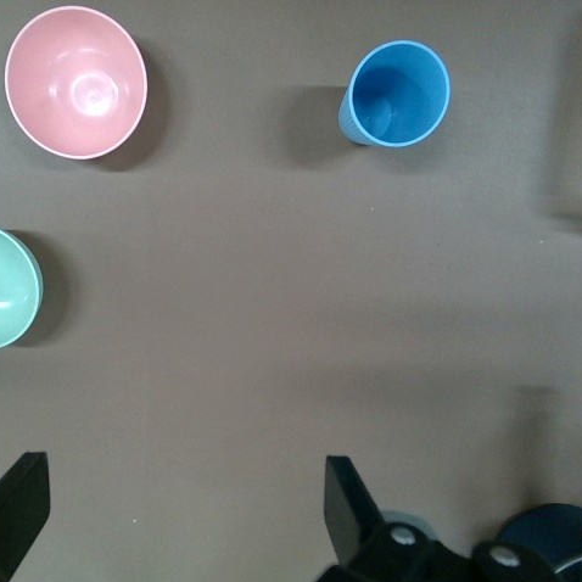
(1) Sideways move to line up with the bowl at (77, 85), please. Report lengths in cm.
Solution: Something like 13.5 centimetres to the left.
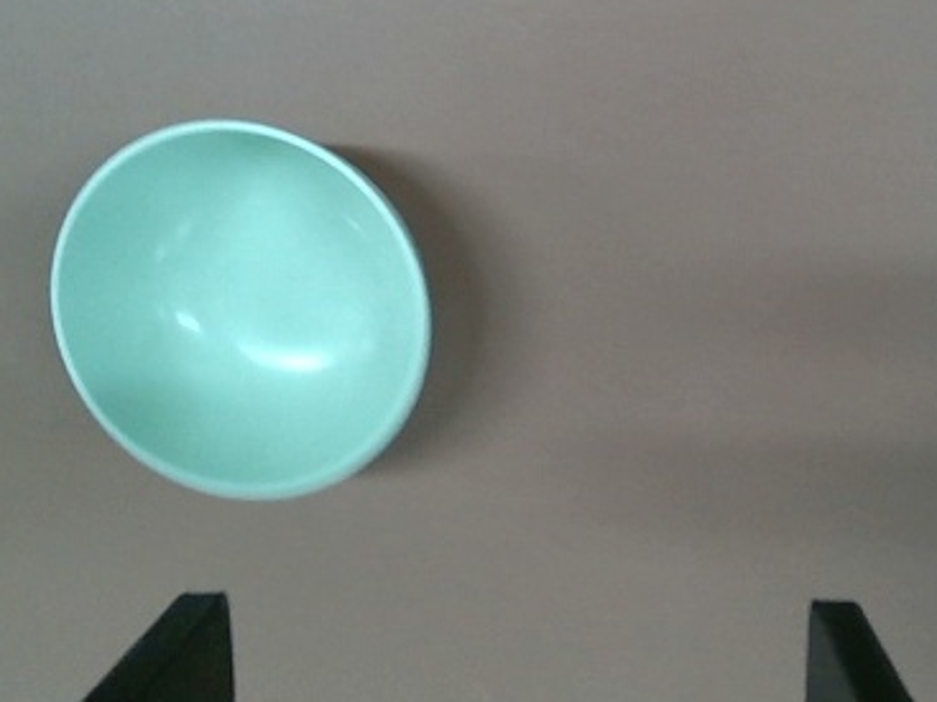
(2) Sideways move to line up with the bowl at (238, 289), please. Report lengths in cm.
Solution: Something like 12.9 centimetres to the left.
